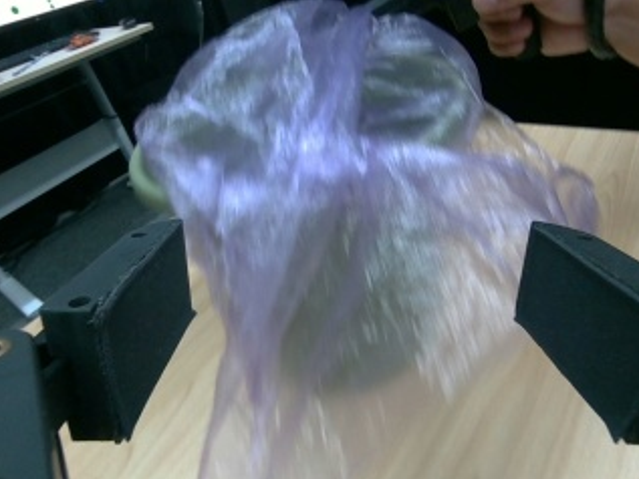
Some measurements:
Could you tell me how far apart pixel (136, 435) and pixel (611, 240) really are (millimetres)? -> 448 millimetres
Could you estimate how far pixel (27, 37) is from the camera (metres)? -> 1.720 metres
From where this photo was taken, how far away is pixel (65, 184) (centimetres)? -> 207.3 centimetres
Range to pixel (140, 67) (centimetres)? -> 217.8 centimetres
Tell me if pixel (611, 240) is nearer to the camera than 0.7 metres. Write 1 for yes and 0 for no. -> 1
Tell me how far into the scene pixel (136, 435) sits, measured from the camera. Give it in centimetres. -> 34.7 centimetres
